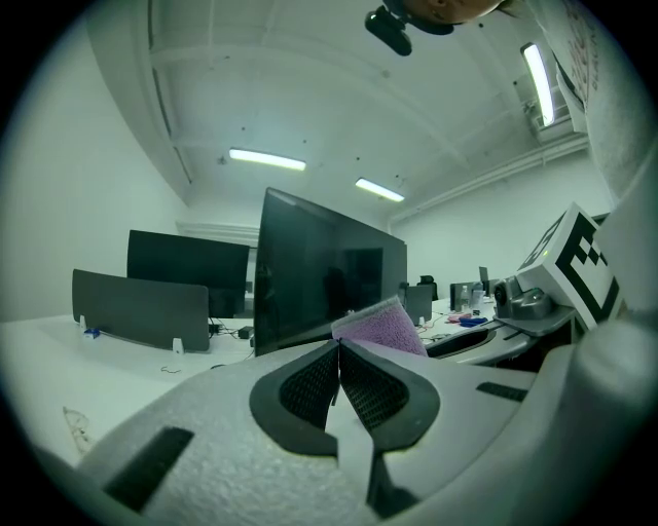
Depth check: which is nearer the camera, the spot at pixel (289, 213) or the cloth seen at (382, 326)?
cloth seen at (382, 326)
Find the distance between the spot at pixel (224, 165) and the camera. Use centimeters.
251
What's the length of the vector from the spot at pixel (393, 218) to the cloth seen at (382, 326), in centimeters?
456
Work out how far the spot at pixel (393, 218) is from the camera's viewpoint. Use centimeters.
415
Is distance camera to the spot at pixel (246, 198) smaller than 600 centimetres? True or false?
True.
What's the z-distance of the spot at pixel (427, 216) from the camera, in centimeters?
334
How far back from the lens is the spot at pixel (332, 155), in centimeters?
262
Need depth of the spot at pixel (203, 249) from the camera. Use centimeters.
61
